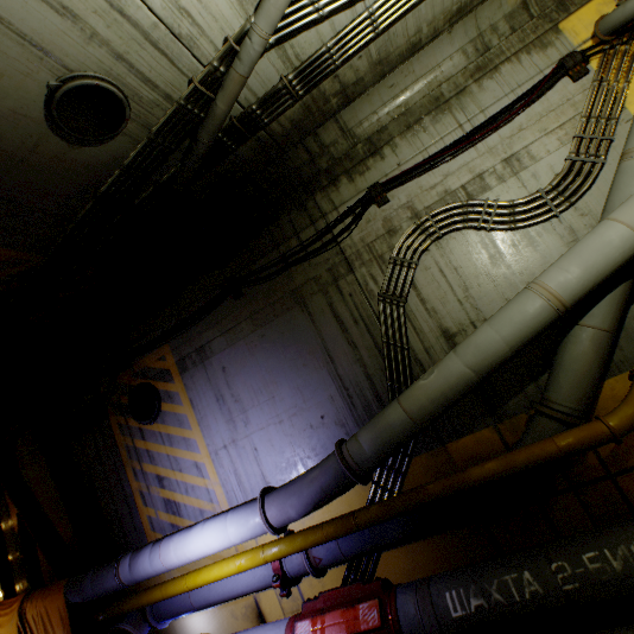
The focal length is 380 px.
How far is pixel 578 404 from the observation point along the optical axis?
4.41 metres

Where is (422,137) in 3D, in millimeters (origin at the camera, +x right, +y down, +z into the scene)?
(1627, -2808, 5960)

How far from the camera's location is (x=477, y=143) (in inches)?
221

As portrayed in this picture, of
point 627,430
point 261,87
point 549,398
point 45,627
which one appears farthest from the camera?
point 45,627

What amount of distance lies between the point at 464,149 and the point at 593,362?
3424 millimetres

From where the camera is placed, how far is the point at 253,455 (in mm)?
6651

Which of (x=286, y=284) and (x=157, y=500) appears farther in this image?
(x=157, y=500)

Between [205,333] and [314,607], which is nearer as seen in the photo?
[314,607]

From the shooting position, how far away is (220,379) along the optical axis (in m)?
7.00

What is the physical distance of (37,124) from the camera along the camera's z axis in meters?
4.03

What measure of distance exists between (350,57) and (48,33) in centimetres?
343

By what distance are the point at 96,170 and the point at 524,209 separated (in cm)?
580

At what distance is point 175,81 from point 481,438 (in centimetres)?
601

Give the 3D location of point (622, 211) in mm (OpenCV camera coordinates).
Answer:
(3154, -1090, 4029)

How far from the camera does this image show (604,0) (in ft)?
17.1

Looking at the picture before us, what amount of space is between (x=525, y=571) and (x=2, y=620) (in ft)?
29.4

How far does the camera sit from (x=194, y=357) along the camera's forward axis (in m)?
7.24

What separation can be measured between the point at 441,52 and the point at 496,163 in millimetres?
1909

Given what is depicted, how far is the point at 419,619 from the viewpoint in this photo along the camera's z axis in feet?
14.4

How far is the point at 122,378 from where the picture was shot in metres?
7.86

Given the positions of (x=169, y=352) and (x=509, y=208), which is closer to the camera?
(x=509, y=208)

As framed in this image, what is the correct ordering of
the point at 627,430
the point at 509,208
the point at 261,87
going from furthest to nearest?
the point at 509,208
the point at 261,87
the point at 627,430

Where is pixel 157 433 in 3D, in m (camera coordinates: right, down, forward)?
(-3.17, 2.31, 7.44)
